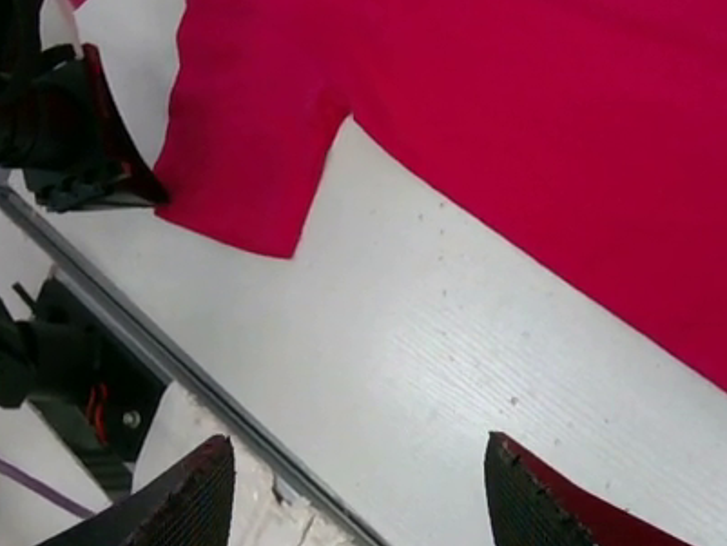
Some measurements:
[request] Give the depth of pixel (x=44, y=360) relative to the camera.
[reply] 53.5 cm.
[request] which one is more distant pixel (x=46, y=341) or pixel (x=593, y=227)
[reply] Pixel (x=46, y=341).
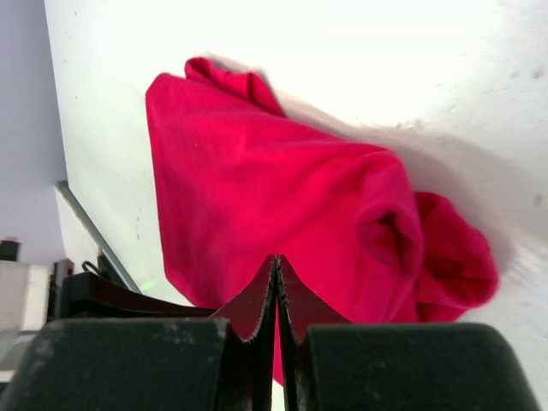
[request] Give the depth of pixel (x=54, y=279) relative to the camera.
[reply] 22.3 cm.
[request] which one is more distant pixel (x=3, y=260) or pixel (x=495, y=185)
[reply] Pixel (x=3, y=260).
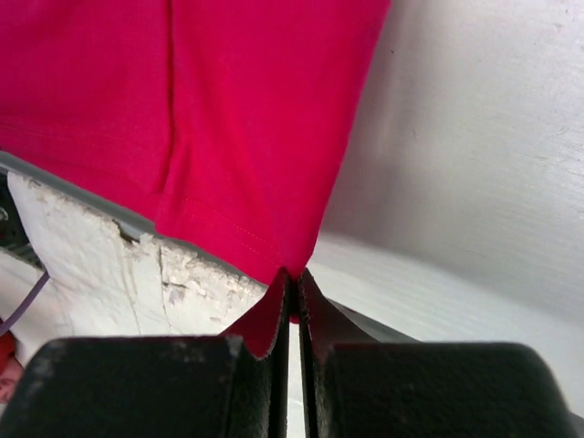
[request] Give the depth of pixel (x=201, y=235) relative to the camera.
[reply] 21.3 cm.
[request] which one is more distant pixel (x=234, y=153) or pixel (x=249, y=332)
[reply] Pixel (x=234, y=153).
